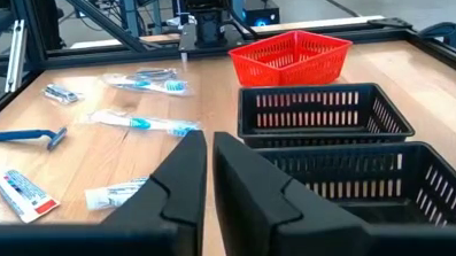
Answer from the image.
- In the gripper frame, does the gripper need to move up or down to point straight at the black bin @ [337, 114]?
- down
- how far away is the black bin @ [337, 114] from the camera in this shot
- around 43.4cm
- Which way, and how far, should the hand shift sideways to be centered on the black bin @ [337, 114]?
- right 17.6cm
